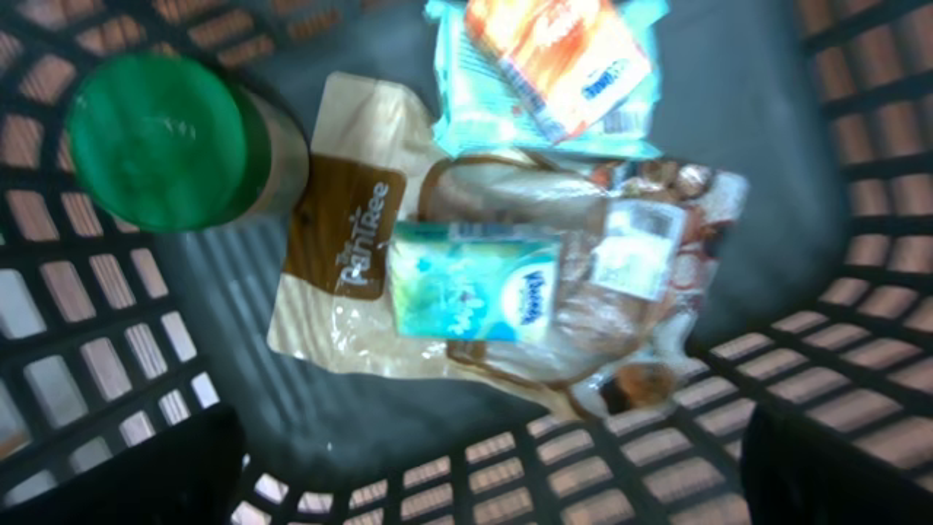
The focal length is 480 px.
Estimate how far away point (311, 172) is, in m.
0.252
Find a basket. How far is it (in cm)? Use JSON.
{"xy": [121, 298], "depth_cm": 21.4}
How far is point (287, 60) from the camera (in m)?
0.237
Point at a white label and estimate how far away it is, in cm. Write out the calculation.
Location: (636, 250)
Edges: (623, 292), (651, 203)
Size in the image = √((651 - 623)² + (292 - 203)²) = 93 px
True size ≈ 4.8 cm
Distance from the camera = focal length · true size / size in the image = 480 · 4.8 / 93 = 24.8 cm
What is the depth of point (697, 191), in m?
0.252
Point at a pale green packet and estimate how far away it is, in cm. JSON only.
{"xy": [487, 123], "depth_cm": 23.6}
